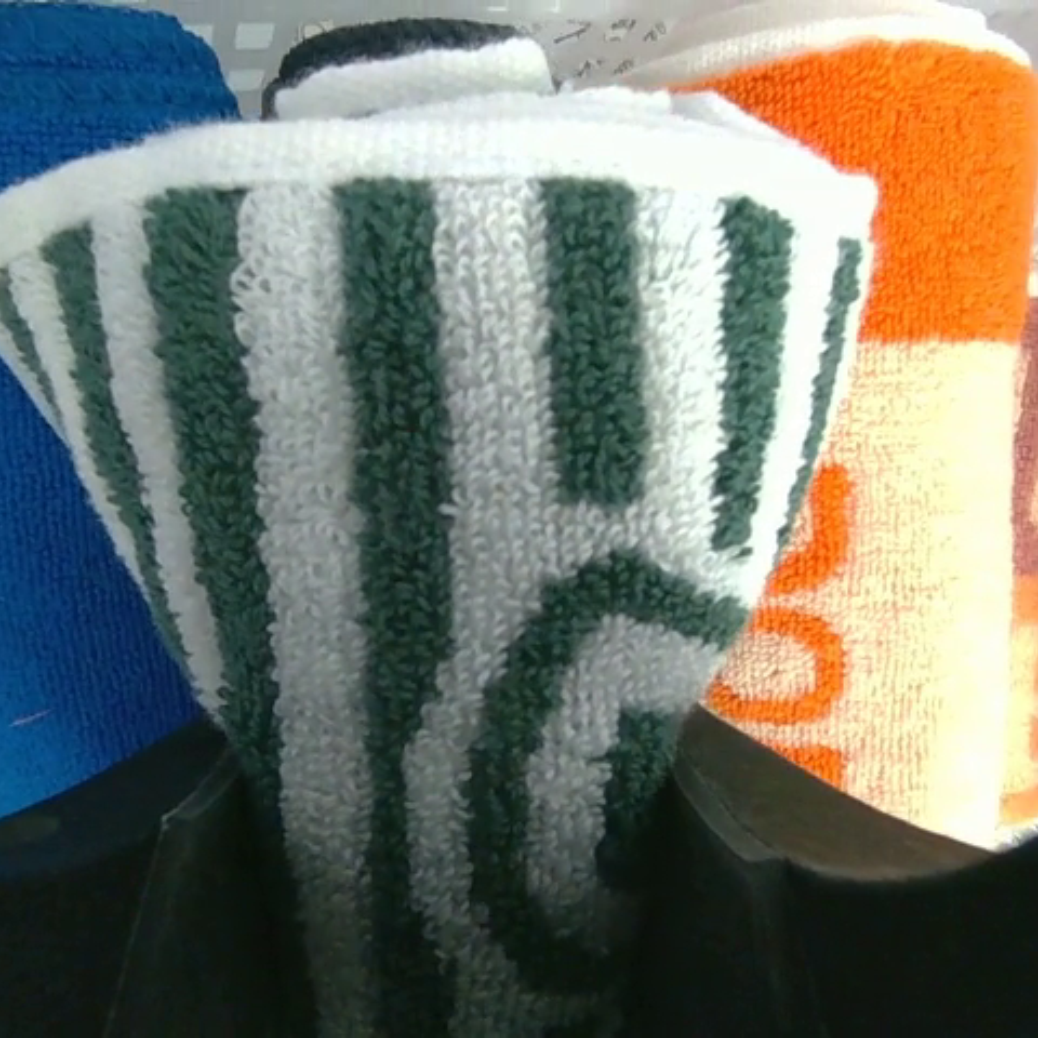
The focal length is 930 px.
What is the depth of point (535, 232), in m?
0.07
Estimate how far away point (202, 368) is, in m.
0.07
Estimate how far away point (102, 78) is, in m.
0.14
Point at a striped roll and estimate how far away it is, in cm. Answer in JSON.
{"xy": [424, 478], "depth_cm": 7.4}
